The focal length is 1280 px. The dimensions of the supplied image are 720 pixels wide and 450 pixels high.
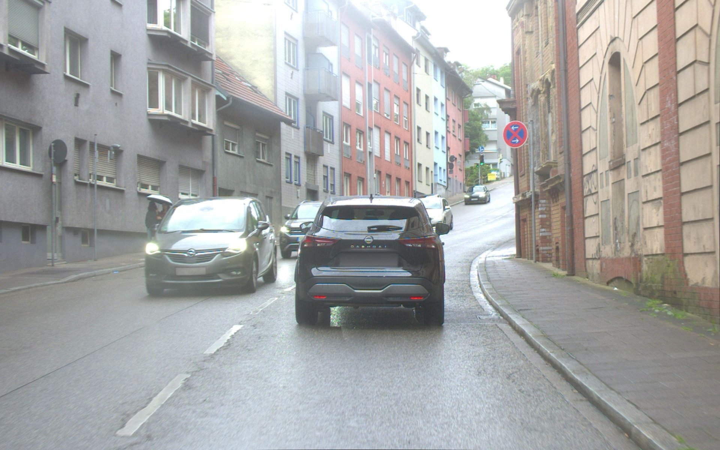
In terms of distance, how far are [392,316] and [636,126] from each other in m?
6.11

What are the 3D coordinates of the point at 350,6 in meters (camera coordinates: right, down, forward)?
(-0.40, -11.49, 69.31)

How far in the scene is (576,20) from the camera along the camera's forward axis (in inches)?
925

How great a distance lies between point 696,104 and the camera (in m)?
15.2

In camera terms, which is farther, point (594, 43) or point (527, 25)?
point (527, 25)

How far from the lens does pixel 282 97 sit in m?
56.9

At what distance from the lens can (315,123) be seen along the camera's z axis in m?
61.4

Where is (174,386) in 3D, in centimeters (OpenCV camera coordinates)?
(-152, 137, 1067)

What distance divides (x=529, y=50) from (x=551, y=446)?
22.9 metres

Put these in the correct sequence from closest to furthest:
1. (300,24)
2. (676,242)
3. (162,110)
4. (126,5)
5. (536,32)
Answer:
(676,242), (536,32), (126,5), (162,110), (300,24)

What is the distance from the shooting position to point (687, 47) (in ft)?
50.7

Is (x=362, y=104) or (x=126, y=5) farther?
(x=362, y=104)

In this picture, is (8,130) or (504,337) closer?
(504,337)

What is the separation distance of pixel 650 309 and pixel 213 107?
31.9 metres

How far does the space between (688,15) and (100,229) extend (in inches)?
943

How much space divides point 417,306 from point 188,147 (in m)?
30.1

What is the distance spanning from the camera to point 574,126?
24507 millimetres

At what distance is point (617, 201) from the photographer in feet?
66.8

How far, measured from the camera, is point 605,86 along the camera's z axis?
69.4ft

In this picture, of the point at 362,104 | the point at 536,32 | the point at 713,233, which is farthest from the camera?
the point at 362,104

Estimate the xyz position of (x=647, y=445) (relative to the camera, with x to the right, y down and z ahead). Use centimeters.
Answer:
(184, 141, 814)

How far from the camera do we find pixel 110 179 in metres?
37.1

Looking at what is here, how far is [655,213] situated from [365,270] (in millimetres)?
5042
